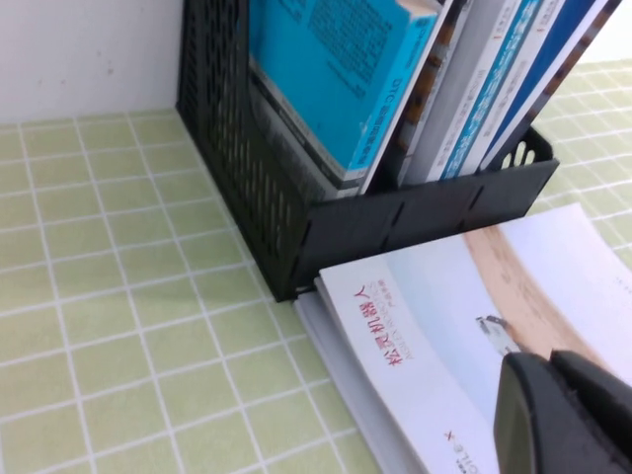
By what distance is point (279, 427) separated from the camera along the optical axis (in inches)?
15.86

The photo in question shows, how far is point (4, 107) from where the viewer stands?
1.798ft

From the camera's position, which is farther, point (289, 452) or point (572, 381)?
point (289, 452)

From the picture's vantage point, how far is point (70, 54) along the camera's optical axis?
540 millimetres

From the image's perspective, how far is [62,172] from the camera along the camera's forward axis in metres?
0.531

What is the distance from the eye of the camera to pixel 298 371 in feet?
1.427

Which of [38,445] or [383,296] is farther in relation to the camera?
[383,296]

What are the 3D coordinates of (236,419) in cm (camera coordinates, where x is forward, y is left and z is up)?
(40.0, 5.4, -11.7)

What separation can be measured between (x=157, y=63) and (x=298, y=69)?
0.223 meters

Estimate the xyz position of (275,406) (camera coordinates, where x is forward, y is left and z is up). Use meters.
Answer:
(0.412, 0.029, -0.112)

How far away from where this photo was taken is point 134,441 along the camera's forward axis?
1.237 feet

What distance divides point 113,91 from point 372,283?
32.3cm

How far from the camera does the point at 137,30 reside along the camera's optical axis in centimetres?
55.0

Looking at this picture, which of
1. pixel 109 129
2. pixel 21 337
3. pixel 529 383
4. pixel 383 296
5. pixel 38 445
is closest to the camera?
pixel 529 383

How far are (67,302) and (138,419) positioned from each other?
0.110 m

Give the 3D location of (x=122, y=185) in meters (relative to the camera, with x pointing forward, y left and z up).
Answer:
(0.534, 0.173, 0.051)

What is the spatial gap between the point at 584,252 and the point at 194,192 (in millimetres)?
362

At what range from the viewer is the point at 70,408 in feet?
1.262

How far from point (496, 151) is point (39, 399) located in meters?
0.382

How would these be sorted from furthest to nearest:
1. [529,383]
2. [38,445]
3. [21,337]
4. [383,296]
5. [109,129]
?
1. [109,129]
2. [383,296]
3. [21,337]
4. [38,445]
5. [529,383]

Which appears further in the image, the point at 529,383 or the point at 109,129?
the point at 109,129

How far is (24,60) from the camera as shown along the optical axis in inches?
20.70

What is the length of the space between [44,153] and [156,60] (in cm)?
13.6
